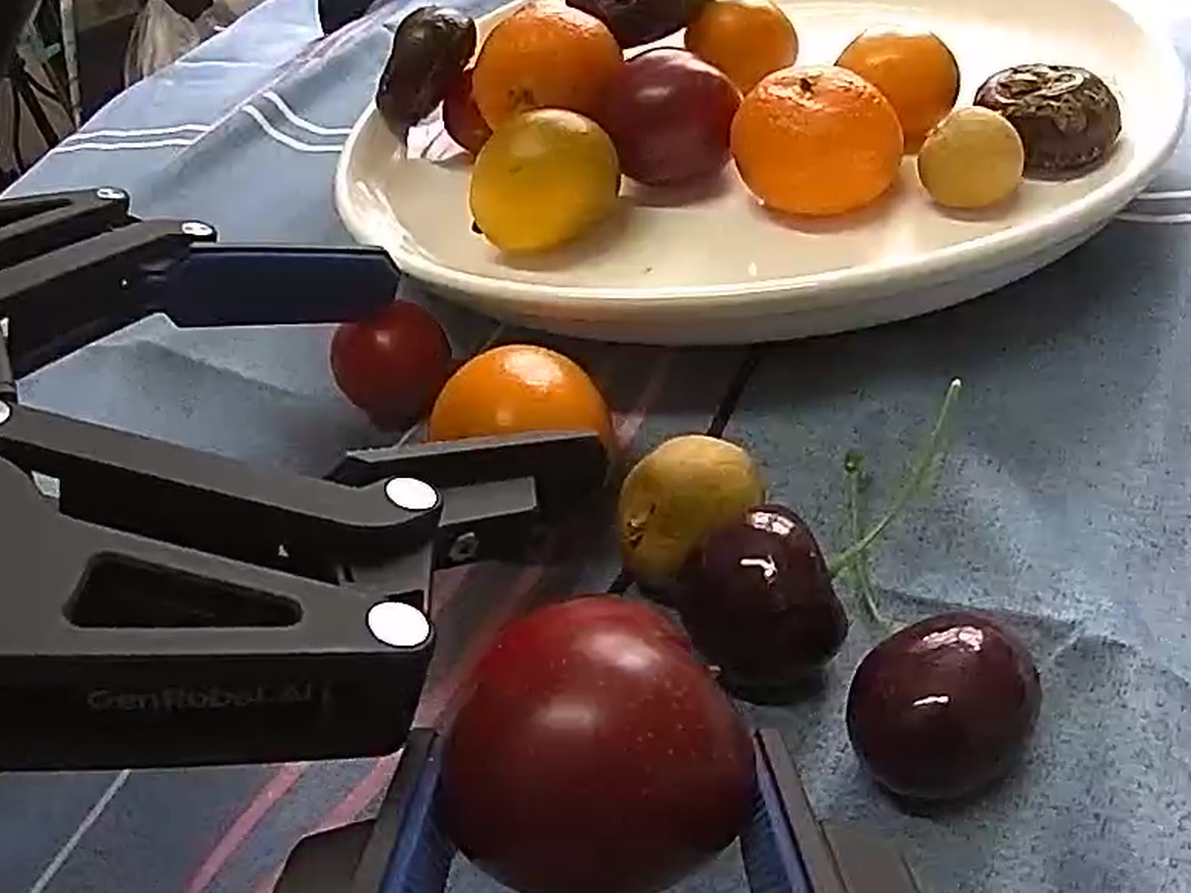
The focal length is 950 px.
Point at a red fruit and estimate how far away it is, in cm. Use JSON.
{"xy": [597, 763], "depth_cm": 10.0}
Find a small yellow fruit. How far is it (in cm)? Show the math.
Pixel: (690, 486)
Edges: (621, 551), (738, 447)
Size in the image = sqrt((738 - 621)^2 + (551 - 447)^2) = 157 px
Physical size ≈ 2.7 cm
Depth = focal length * physical size / size in the image = 950 * 2.7 / 157 = 16.3 cm
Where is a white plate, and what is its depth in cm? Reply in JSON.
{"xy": [683, 298], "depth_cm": 17.9}
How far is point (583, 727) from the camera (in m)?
0.101
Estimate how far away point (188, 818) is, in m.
0.163
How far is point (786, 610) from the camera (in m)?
0.143
